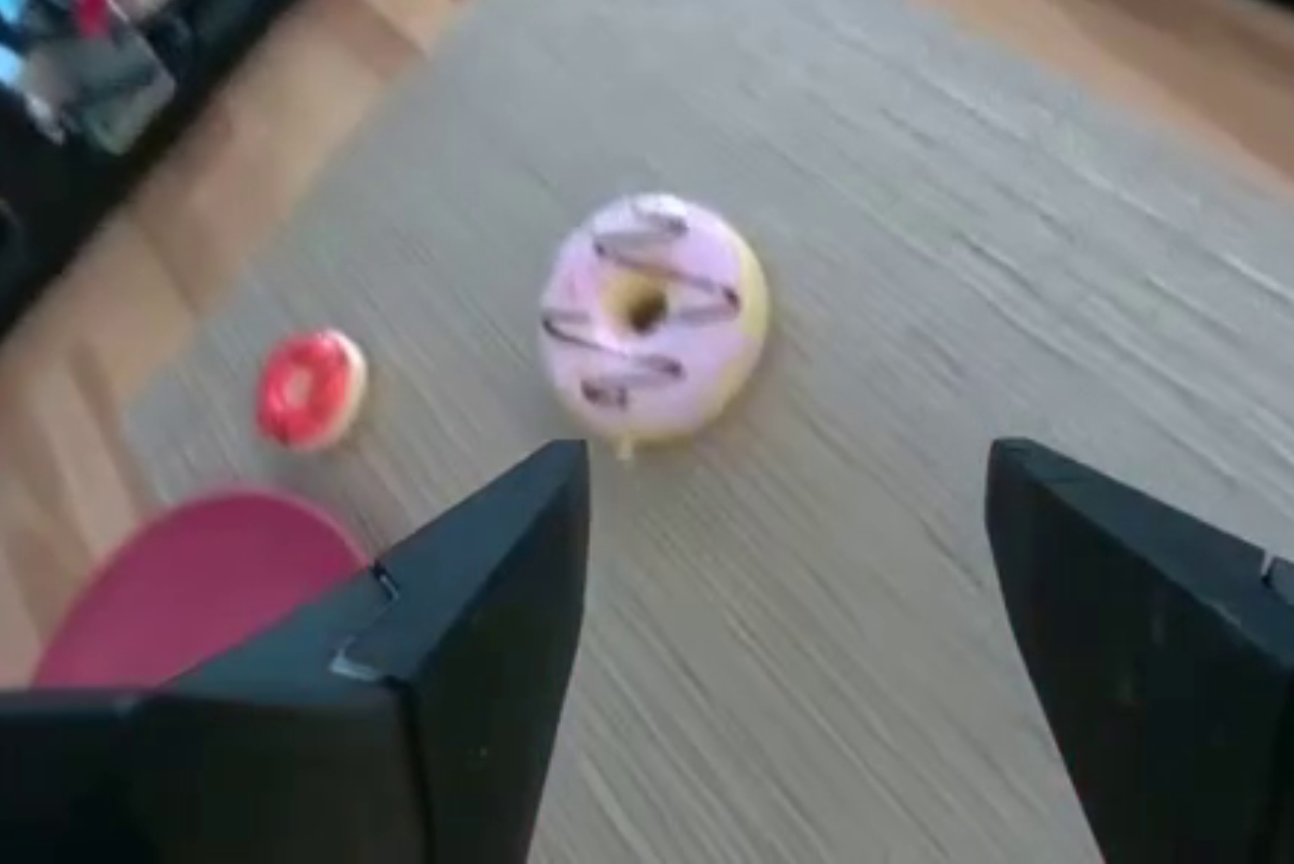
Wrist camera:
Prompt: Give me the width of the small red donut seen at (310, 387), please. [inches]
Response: around 1.8 inches

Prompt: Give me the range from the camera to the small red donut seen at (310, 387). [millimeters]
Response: around 378 millimeters

